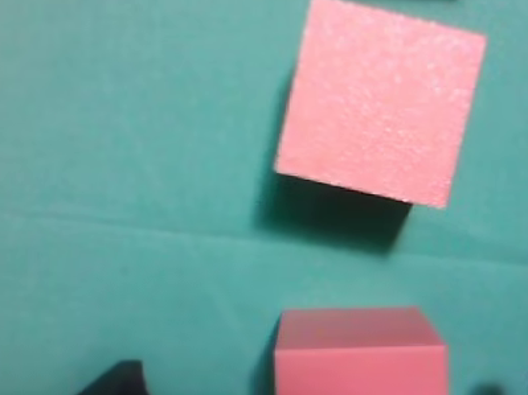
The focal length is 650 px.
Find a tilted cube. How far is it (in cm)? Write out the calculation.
Pixel: (381, 101)
Opposite edges: (359, 190), (400, 15)
Size in pixels = sqrt((400 - 359)^2 + (190 - 15)^2) = 180 px
Real size ≈ 3.1 cm
Depth = focal length * real size / size in pixels = 650 * 3.1 / 180 = 11.2 cm
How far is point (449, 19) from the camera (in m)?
0.138
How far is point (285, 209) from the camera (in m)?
0.141
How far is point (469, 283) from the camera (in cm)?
14.4
